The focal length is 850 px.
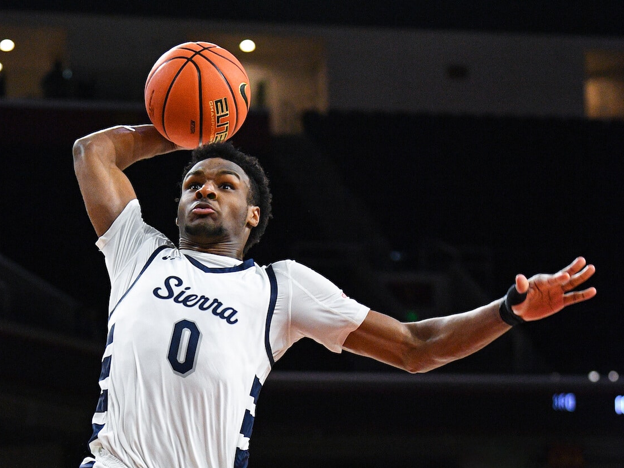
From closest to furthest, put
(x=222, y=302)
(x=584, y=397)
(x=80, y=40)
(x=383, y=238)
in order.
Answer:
1. (x=222, y=302)
2. (x=584, y=397)
3. (x=383, y=238)
4. (x=80, y=40)

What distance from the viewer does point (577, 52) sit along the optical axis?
16347 millimetres

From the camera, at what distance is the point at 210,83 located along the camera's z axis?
3.23m

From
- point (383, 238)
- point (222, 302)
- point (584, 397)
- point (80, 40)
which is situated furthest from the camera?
point (80, 40)

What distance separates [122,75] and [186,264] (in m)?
11.4

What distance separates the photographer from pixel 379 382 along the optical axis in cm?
800

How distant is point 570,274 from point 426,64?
1411 centimetres

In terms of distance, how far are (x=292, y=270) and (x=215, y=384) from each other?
48 centimetres

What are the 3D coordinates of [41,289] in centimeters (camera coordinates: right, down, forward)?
(-265, 54, 829)

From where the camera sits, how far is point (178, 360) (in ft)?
8.22

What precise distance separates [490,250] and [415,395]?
337 cm

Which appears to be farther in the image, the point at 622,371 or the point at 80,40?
the point at 80,40

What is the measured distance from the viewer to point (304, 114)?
14.2 metres

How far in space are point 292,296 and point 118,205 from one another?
695 mm

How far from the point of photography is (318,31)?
613 inches

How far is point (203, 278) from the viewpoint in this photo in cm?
271

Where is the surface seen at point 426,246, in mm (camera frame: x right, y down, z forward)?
(1506, 171, 11218)

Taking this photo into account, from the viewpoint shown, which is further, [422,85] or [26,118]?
[422,85]

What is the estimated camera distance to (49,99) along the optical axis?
41.1ft

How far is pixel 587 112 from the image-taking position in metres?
17.0

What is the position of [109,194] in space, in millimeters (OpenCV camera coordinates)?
(-697, -135, 2909)

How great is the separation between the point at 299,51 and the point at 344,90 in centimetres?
119

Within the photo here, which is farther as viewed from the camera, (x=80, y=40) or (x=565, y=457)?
(x=80, y=40)
